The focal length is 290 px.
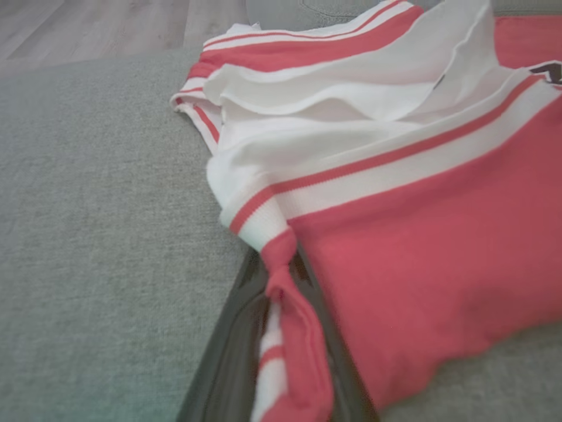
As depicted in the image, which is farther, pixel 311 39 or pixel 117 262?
pixel 311 39

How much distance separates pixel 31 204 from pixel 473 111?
0.18 m

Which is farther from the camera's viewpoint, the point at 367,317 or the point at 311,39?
the point at 311,39

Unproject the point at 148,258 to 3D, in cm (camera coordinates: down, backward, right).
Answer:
(1.6, -9.4, -4.5)

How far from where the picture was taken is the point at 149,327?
0.08 m

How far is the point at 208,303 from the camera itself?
0.08 m

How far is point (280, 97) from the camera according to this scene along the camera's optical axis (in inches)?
4.79

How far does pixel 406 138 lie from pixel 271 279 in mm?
66

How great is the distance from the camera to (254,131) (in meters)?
0.12

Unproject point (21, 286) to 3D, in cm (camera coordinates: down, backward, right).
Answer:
(2.5, -9.1, -8.7)

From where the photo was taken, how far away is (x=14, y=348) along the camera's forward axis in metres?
0.08

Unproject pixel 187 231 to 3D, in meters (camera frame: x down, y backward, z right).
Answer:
(0.007, -0.101, -0.033)

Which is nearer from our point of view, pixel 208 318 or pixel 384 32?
pixel 208 318

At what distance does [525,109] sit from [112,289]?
0.16 metres

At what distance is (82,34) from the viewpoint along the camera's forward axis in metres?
1.21

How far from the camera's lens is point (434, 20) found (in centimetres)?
11.2

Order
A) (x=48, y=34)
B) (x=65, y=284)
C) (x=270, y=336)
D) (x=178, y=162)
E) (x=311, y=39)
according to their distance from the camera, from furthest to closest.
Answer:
(x=48, y=34) → (x=311, y=39) → (x=178, y=162) → (x=65, y=284) → (x=270, y=336)

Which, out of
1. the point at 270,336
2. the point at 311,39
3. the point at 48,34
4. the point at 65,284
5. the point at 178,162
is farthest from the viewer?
the point at 48,34

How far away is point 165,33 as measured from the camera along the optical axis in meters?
1.18

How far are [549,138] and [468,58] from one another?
44 millimetres

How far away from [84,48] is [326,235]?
4.766ft

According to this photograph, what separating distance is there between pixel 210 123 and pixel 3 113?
0.493 ft

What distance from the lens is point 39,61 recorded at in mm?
1050
